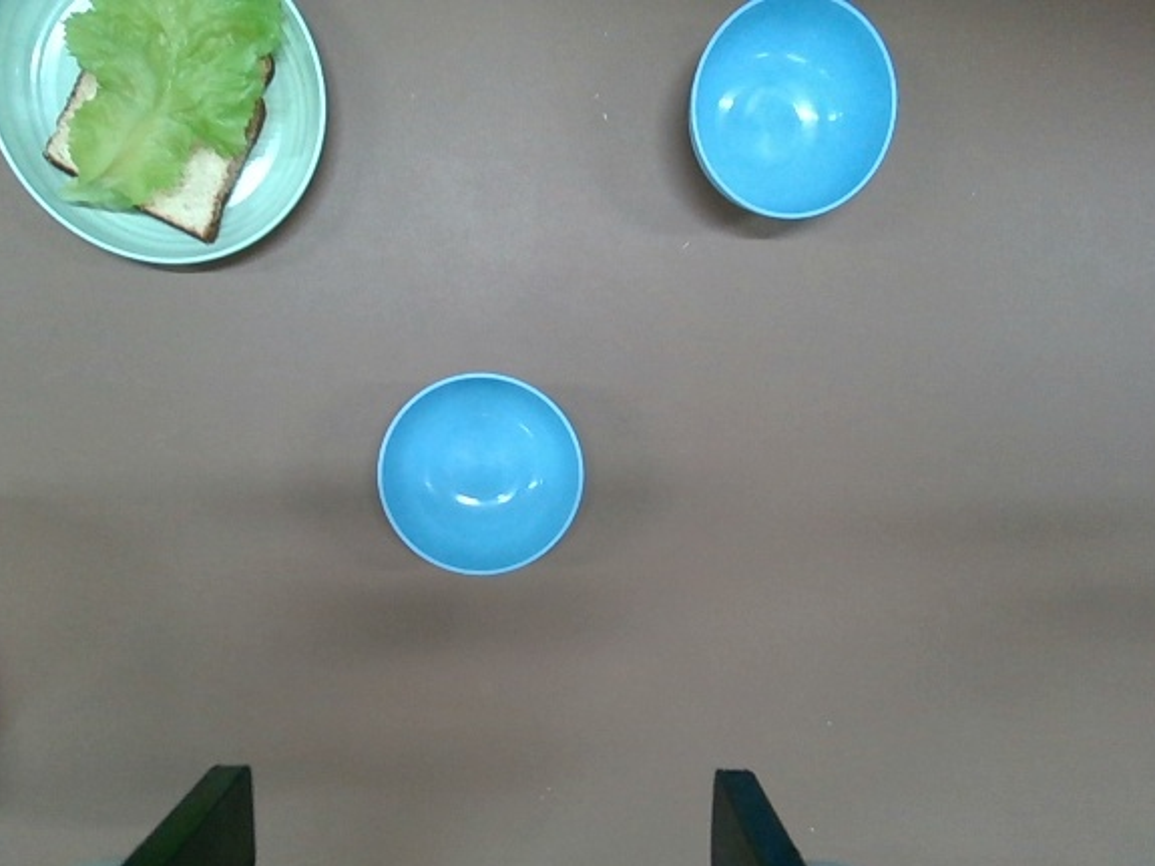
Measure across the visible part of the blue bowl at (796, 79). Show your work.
True span: about 13.5 cm
Opposite edges: (689, 109), (896, 109)
Apparent span = 896 - 689 = 207 px
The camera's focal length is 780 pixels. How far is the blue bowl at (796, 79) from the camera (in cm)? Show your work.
Distance from the camera = focal length * true span / apparent span = 780 * 13.5 / 207 = 50.9 cm
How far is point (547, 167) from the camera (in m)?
0.528
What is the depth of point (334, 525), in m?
0.563
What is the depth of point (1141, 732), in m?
0.672
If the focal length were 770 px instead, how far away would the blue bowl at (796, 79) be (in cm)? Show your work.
Distance from the camera = focal length * true span / apparent span = 770 * 13.5 / 207 = 50.2 cm
